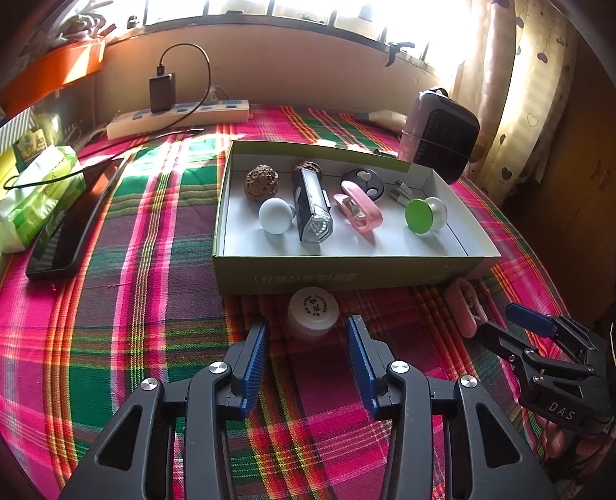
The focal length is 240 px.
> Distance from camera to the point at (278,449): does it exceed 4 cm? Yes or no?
yes
